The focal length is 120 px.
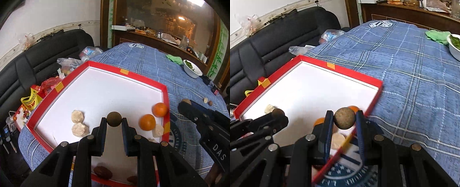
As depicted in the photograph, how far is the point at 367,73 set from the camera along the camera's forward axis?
0.945 feet

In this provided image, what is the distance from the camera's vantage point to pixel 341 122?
4.44 inches

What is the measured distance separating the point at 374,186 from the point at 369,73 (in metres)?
0.23

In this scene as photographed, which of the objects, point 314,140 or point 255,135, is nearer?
point 314,140

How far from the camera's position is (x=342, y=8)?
131.3 cm

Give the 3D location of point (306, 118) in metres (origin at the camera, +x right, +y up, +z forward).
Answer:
(-0.072, -0.047, 0.223)

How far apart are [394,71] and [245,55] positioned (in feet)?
3.63

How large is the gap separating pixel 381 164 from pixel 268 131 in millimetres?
126

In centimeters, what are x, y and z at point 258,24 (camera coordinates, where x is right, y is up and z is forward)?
(-84.8, 65.1, 83.7)

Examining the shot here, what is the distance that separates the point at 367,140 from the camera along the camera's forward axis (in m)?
0.08

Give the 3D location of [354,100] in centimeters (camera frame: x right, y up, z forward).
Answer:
(1.9, -1.4, 23.9)

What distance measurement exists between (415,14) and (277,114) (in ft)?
2.95

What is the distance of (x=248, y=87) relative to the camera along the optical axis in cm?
82.3

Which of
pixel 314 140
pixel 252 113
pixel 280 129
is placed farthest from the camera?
pixel 252 113

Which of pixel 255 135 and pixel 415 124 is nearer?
pixel 255 135

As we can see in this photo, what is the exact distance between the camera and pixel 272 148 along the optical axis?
6.4cm

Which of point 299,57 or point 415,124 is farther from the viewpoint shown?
point 299,57

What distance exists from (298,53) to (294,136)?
78.1 cm

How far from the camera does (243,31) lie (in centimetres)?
73.3

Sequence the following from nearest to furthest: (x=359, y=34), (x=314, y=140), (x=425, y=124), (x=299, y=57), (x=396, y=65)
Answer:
(x=314, y=140)
(x=425, y=124)
(x=396, y=65)
(x=299, y=57)
(x=359, y=34)

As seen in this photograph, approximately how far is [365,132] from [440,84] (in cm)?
25.8

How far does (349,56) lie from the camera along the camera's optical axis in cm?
35.3

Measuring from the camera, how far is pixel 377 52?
328 mm
